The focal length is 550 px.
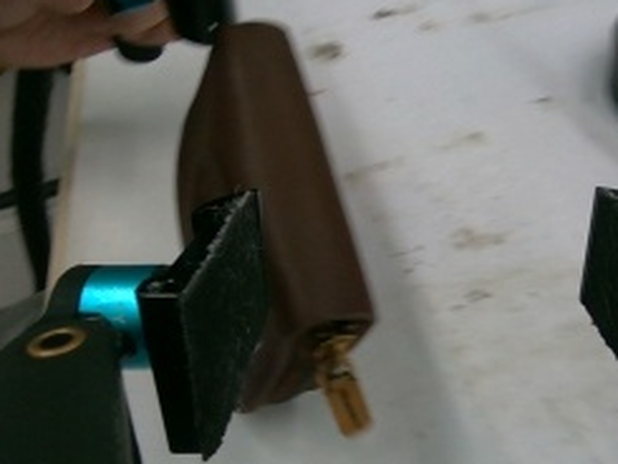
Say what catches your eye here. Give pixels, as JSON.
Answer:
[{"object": "pouch", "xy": [271, 195]}]

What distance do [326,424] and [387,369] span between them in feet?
0.093

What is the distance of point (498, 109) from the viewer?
11.51 inches

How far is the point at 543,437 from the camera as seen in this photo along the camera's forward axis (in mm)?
158

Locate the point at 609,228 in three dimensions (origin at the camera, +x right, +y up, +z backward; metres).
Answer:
(0.056, 0.001, -0.096)

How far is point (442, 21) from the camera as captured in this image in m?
0.387

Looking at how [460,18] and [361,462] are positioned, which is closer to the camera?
[361,462]

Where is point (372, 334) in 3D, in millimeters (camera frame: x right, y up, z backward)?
(24, -38, -201)

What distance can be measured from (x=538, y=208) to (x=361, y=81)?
0.508 feet

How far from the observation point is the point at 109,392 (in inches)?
2.52

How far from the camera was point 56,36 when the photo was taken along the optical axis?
10.93 inches

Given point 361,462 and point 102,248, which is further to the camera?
point 102,248

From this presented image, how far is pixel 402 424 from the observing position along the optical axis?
0.565 ft

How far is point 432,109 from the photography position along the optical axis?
305mm

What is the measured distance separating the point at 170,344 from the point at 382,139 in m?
0.234

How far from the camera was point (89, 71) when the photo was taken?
43.2 centimetres

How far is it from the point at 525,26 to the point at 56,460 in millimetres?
384

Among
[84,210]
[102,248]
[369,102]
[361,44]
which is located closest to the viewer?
[102,248]
